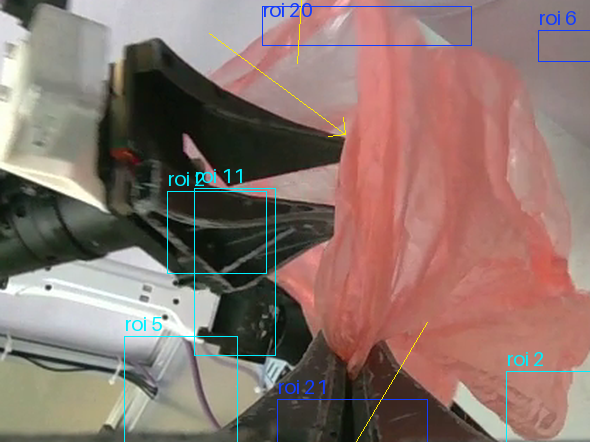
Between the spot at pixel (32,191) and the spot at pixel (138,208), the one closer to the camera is the spot at pixel (138,208).
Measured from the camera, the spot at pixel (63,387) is 916 mm away.
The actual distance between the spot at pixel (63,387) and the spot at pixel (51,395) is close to 21 mm.
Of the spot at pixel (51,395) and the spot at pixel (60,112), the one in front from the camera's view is the spot at pixel (60,112).
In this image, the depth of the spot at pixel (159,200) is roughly 247 mm.
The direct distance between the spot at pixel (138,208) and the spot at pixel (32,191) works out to 71 mm.
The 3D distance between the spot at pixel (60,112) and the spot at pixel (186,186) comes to 56 mm.
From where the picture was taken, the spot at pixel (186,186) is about 261 mm away.
